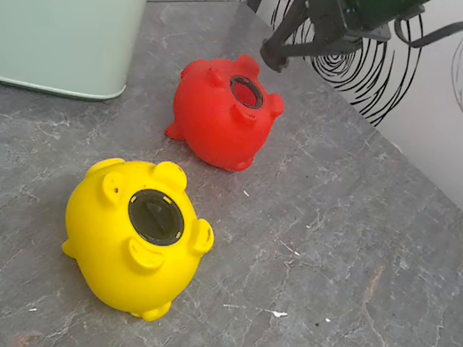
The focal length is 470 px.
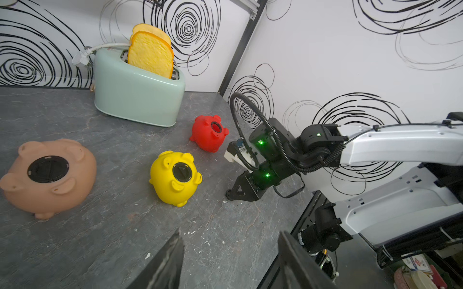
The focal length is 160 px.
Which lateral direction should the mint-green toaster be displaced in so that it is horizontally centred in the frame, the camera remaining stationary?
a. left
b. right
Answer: b. right
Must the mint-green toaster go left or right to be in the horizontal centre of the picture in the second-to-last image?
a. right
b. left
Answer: a. right
